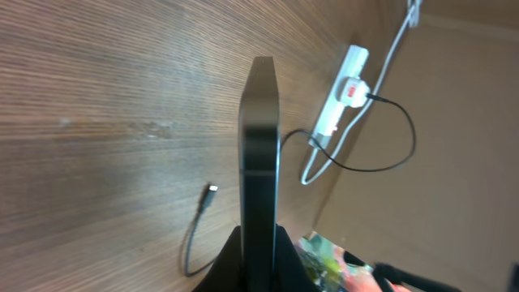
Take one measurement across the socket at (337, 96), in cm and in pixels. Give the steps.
Physical span: about 18.8 cm
Endpoints: (318, 141), (360, 47)
Span in the image = sqrt((360 - 318)^2 + (141 - 47)^2) = 103 px
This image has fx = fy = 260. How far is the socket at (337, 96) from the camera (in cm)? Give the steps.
Depth = focal length * physical span / span in the image = 260 * 18.8 / 103 = 47.5 cm
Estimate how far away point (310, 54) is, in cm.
37.8
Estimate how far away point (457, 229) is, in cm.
74.2
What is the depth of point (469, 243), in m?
0.73
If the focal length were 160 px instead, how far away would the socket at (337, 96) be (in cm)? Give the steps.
Depth = focal length * physical span / span in the image = 160 * 18.8 / 103 = 29.2 cm
